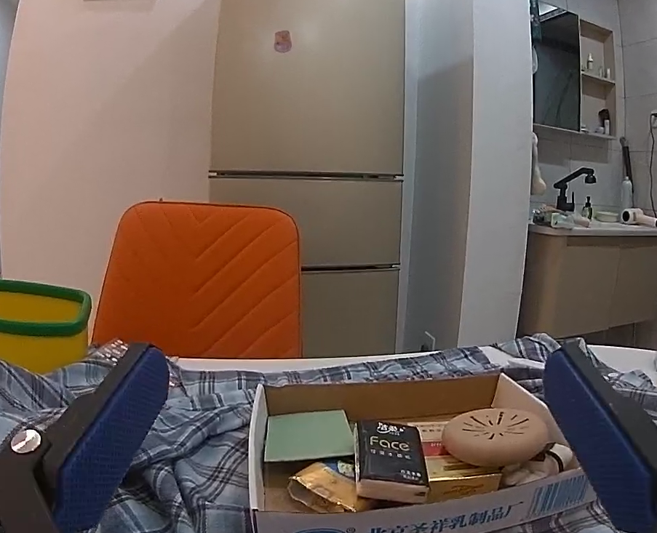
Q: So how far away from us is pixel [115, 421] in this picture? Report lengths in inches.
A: I'd estimate 3 inches.
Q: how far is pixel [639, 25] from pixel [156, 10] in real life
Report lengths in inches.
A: Somewhere around 91 inches.
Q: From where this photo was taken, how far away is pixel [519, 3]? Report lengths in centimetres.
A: Estimated at 122 centimetres.
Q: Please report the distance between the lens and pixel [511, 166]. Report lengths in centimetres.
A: I'd estimate 132 centimetres.
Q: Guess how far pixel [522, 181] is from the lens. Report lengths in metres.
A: Maybe 1.34 metres.
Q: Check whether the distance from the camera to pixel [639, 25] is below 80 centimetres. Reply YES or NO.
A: NO
